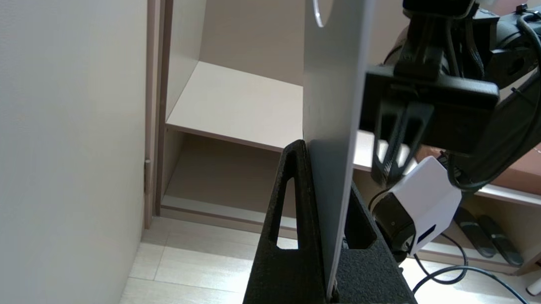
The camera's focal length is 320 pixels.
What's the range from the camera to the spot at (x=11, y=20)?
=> 13.0 inches
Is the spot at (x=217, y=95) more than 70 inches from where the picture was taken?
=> no
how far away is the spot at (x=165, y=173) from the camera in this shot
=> 42.5 inches
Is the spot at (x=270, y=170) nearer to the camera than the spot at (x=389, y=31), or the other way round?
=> the spot at (x=389, y=31)
